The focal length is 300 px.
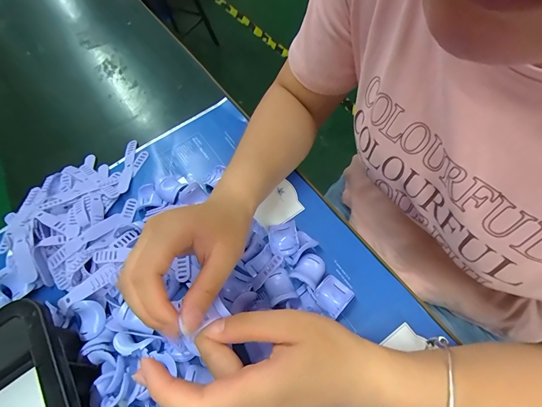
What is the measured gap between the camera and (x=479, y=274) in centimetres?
22.9

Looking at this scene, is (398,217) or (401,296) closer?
(401,296)

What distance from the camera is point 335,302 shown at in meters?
0.29

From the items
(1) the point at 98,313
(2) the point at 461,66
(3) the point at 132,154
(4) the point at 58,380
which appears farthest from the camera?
(3) the point at 132,154

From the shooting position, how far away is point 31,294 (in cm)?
33.4

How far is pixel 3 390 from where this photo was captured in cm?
29.3

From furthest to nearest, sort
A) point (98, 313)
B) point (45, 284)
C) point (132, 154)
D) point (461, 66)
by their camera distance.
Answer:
point (132, 154) → point (45, 284) → point (98, 313) → point (461, 66)

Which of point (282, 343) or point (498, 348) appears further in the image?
point (498, 348)

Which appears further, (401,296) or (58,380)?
(401,296)

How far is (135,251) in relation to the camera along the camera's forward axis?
203mm

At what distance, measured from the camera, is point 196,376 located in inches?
10.52

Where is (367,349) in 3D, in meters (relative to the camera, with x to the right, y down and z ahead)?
(0.065, 0.098, 0.204)

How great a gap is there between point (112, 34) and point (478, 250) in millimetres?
676

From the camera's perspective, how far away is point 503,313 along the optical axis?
1.134 ft

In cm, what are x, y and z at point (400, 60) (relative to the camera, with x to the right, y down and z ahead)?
(9.5, -10.5, 22.3)

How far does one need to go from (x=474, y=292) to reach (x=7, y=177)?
5.262ft

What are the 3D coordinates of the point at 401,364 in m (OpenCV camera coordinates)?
(0.088, 0.108, 0.205)

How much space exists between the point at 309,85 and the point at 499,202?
0.701 ft

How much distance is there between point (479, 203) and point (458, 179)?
0.02 m

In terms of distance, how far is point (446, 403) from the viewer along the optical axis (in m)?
0.19

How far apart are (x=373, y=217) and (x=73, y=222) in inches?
14.91

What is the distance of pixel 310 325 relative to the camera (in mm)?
198

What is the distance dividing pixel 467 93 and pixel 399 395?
19.8 centimetres
